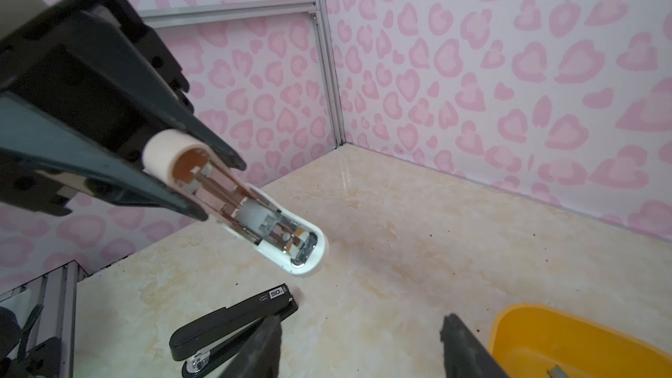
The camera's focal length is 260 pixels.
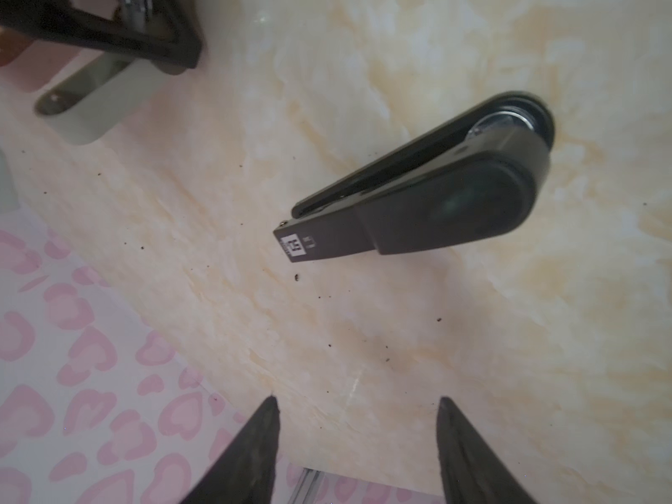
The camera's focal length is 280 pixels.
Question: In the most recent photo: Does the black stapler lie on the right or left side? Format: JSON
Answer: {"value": "right"}

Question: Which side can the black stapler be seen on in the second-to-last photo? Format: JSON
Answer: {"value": "left"}

